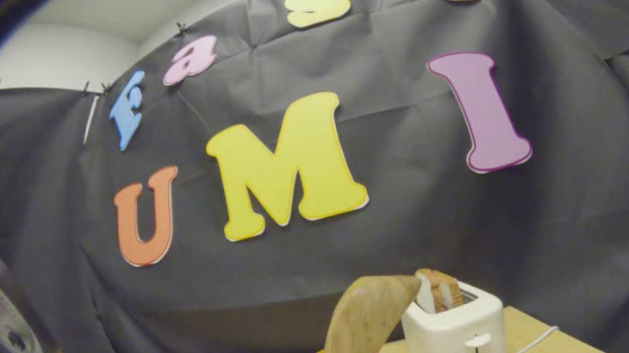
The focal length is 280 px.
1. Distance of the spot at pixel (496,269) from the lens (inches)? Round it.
18 in
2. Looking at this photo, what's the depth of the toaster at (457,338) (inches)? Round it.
10 in
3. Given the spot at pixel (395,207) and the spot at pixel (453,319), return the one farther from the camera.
the spot at pixel (395,207)
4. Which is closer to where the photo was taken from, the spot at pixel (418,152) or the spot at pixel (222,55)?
the spot at pixel (418,152)
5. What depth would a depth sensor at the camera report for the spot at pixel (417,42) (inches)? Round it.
23 in
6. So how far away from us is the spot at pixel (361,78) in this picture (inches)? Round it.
24 in
